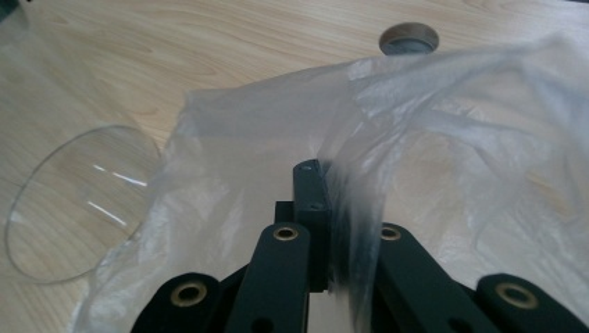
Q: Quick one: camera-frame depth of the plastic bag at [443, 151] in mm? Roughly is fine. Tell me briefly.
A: Roughly 207 millimetres.
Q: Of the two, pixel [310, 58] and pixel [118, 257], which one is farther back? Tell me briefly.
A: That would be pixel [310, 58].
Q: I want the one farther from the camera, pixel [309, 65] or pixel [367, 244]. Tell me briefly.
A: Pixel [309, 65].
